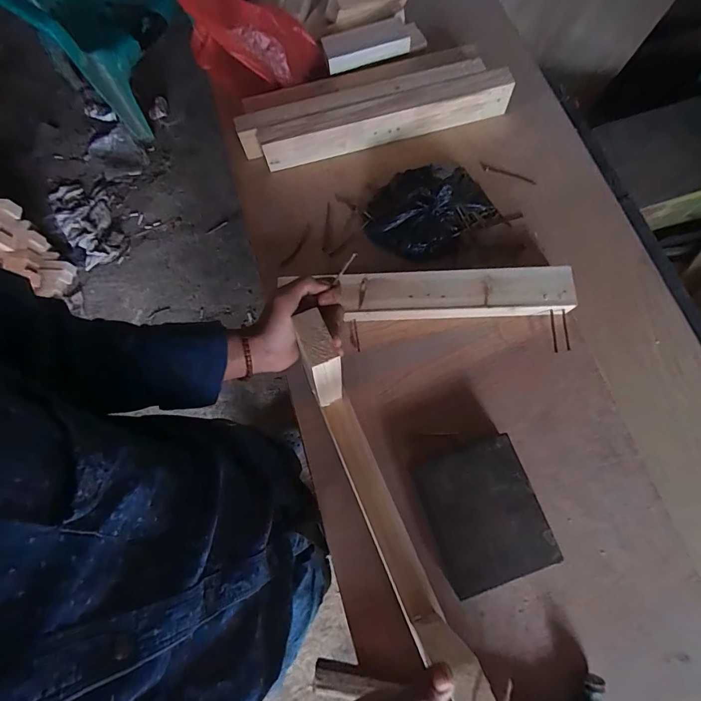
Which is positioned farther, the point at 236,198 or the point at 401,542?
the point at 236,198

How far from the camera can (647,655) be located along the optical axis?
1.549ft

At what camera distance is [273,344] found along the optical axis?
388 millimetres

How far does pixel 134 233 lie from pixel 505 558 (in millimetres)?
1584

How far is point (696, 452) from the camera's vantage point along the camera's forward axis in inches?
21.96

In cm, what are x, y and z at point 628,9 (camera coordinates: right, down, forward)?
(94.5, -115.9, 135.5)

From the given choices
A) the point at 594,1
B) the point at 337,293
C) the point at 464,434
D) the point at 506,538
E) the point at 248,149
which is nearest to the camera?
the point at 337,293

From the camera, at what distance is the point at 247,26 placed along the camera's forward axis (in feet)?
2.179

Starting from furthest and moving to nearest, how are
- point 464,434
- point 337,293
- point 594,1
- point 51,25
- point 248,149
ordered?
1. point 594,1
2. point 51,25
3. point 248,149
4. point 464,434
5. point 337,293

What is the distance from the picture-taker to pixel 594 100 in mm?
1469

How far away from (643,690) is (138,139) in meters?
2.145

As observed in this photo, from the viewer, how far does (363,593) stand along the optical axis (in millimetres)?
484

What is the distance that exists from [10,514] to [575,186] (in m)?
0.791

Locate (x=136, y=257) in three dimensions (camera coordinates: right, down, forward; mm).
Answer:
(-793, -344, 1475)

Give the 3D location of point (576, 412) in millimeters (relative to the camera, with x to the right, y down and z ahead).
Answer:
(313, 85, 552)

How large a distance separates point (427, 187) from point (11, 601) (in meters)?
0.628

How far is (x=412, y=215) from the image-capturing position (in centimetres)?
61.7

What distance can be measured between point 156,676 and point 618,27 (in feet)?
6.646

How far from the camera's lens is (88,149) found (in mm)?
1570

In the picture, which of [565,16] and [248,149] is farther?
[565,16]

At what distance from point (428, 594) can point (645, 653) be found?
29.2 cm

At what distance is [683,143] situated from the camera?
1.198 meters

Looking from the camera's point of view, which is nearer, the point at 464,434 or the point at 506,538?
the point at 506,538
